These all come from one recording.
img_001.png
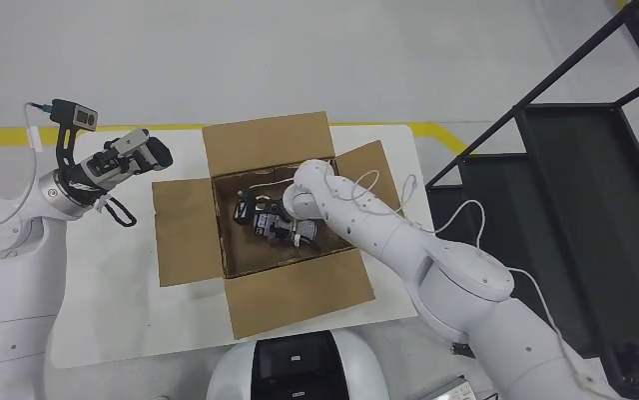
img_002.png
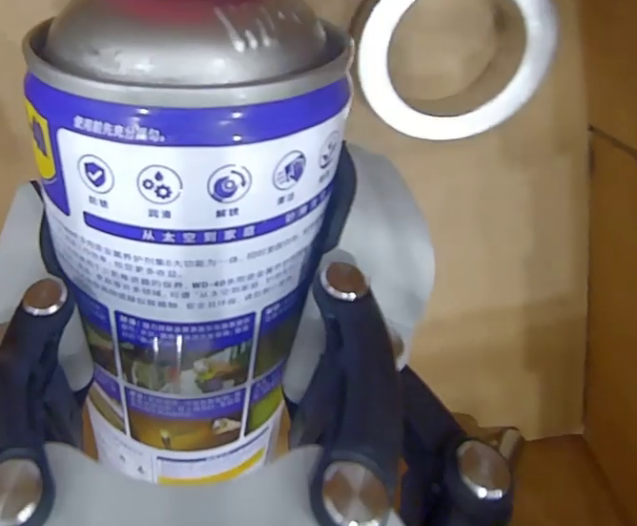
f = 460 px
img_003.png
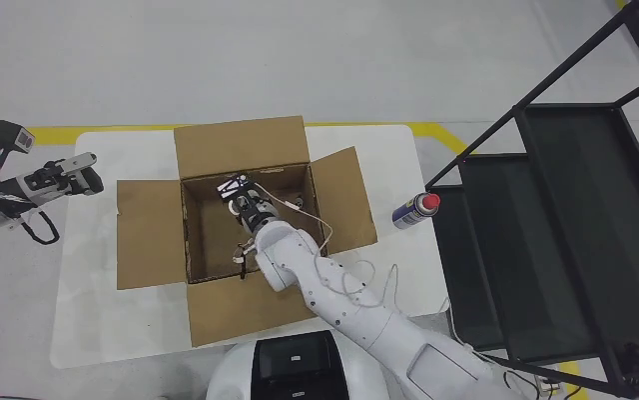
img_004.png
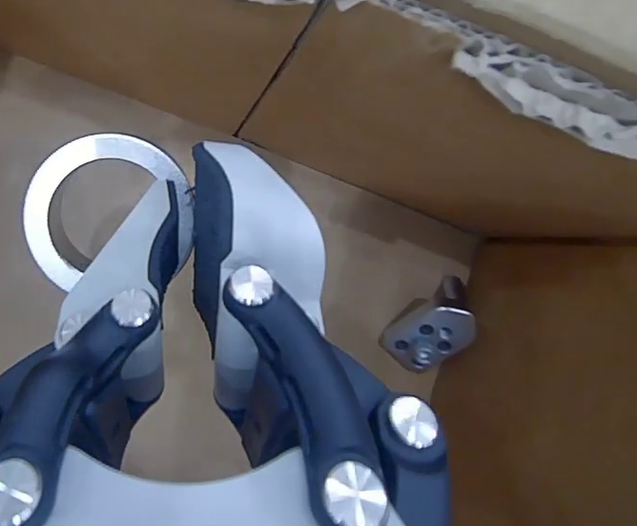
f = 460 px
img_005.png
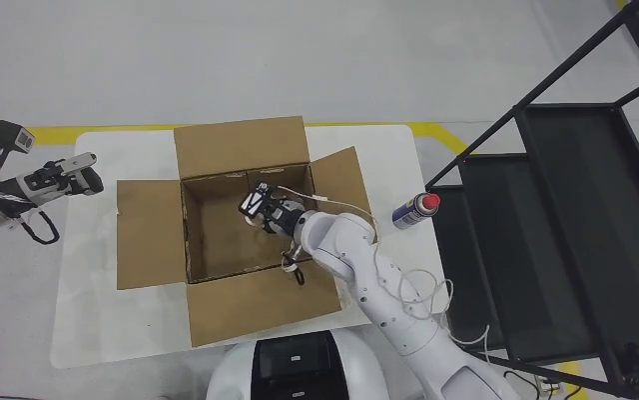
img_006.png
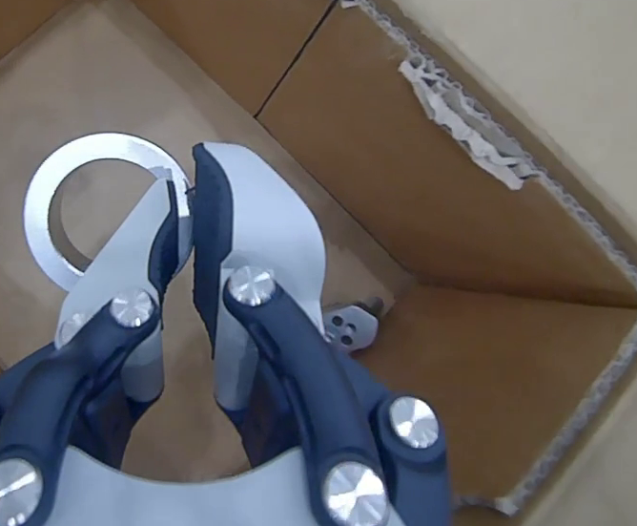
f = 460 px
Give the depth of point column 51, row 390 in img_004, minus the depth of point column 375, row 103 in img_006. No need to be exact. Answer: -12 centimeters
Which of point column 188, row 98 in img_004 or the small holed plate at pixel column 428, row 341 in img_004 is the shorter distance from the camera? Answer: point column 188, row 98 in img_004
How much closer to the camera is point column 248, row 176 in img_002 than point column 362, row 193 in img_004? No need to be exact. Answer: 19 centimeters
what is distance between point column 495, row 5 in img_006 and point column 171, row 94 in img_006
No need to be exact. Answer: 19 centimeters
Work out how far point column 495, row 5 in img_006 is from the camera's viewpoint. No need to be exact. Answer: 14 centimeters
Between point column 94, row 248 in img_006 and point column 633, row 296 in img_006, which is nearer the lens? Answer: point column 633, row 296 in img_006
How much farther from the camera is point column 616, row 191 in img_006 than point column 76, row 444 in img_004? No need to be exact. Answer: 9 centimeters
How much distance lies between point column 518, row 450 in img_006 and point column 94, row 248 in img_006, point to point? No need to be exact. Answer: 22 centimeters
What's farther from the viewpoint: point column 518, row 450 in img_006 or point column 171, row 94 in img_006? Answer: point column 171, row 94 in img_006
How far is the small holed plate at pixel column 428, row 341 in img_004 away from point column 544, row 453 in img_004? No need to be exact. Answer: 7 centimeters
